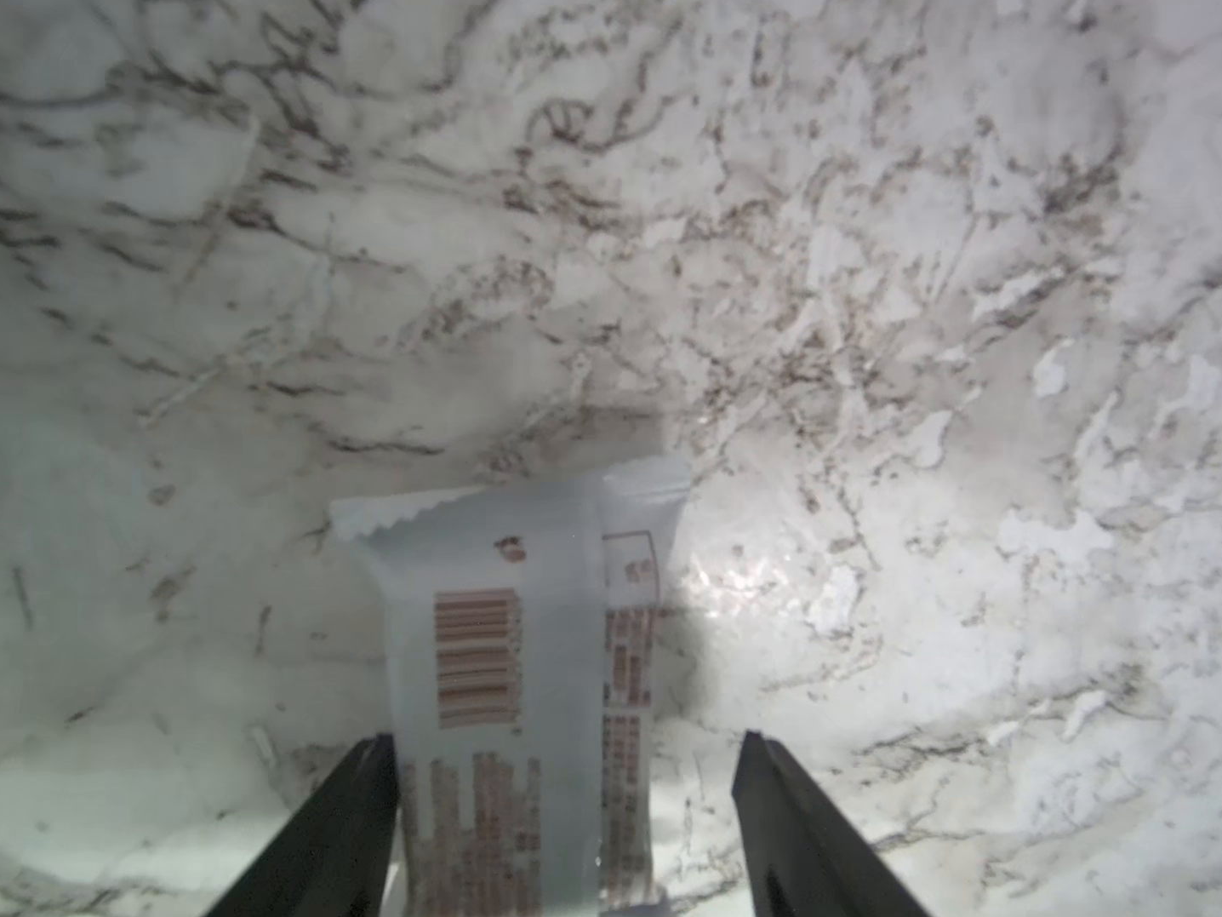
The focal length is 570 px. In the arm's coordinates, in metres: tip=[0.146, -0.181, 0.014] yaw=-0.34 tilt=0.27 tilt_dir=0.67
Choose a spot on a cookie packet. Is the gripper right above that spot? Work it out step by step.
Cookie packet: at (500, 703)
Spot straight below the gripper: (558, 766)
Error right in the image ~ -0.010 m
Error up in the image ~ 0.019 m
Image right, in the arm's axes = (cos(yaw), sin(yaw)) = (cos(-0.34), sin(-0.34)) = (0.943, -0.333)
Image up, in the arm's axes = (-sin(yaw), cos(yaw)) = (0.333, 0.943)
Move = error right * image right + error up * image up = -0.010 * (0.943, -0.333) + 0.019 * (0.333, 0.943) = (-0.003, 0.021) m
Goal = tip + move = (0.146, -0.181) + (-0.003, 0.021) = (0.143, -0.160) m
Length of the move = sqrt((-0.003)**2 + 0.021**2) = 0.021 m
Lined up (within 0.02 m)? 0.021 >= 0.02, so no
